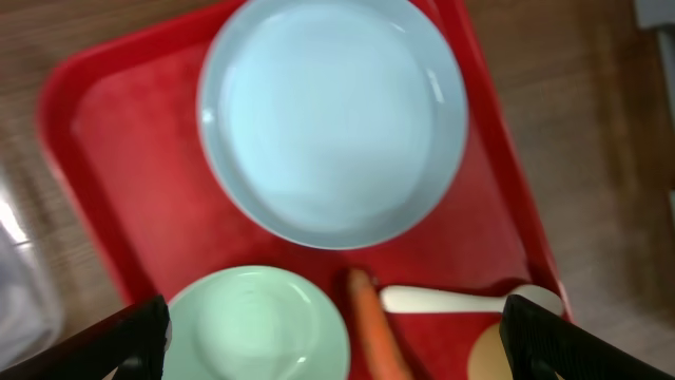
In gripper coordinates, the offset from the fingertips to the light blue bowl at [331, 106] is 5 mm left, 17 mm up and 182 mm forward.
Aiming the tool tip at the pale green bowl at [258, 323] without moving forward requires 57 mm left and 124 mm down.
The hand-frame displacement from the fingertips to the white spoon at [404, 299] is 51 mm right, 117 mm down and 127 mm forward.
